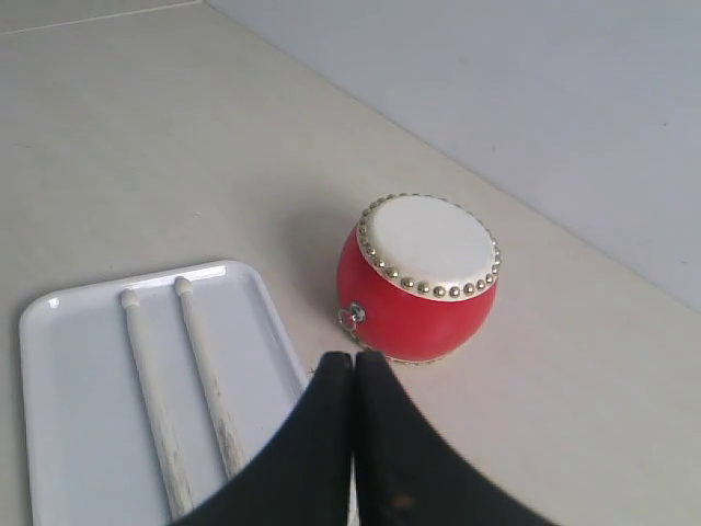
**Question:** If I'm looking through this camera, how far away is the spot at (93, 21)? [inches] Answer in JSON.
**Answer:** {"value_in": 31.8}

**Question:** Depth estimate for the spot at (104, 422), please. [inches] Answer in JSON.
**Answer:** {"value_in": 15.2}

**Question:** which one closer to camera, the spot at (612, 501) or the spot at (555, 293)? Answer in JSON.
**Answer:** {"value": "spot at (612, 501)"}

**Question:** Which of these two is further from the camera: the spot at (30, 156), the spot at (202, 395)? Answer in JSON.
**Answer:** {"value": "spot at (30, 156)"}

